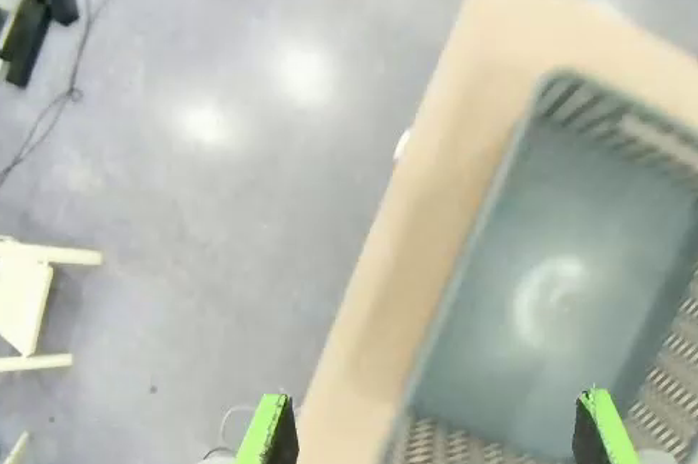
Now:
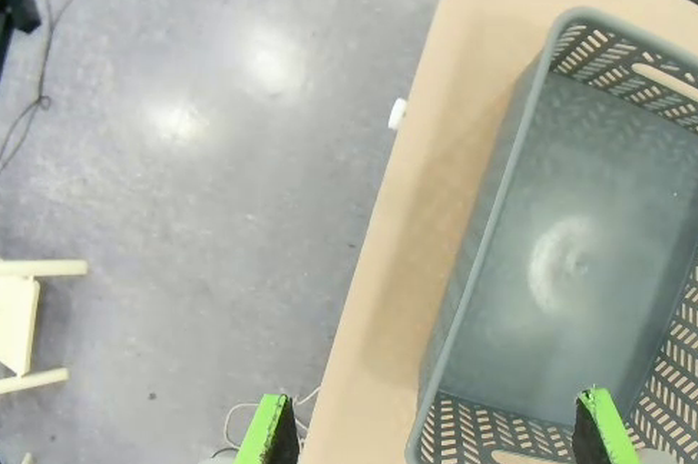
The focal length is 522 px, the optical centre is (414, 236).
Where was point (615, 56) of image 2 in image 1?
[602, 112]
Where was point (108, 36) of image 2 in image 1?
[143, 37]
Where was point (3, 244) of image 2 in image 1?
[21, 227]
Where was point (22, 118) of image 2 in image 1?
[52, 107]
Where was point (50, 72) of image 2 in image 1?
[84, 66]
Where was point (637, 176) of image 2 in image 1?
[624, 225]
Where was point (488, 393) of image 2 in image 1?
[463, 416]
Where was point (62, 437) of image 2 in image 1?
[60, 420]
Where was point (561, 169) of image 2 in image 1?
[550, 212]
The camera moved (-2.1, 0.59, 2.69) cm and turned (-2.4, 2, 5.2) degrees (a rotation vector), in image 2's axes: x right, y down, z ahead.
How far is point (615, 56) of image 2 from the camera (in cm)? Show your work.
Same point in image 1: (602, 112)
Lens distortion: too large to triangulate
Estimated depth ≈ 31.2 cm
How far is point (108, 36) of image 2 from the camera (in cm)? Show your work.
Same point in image 1: (143, 37)
Lens distortion: too large to triangulate
Estimated depth ≈ 121.6 cm
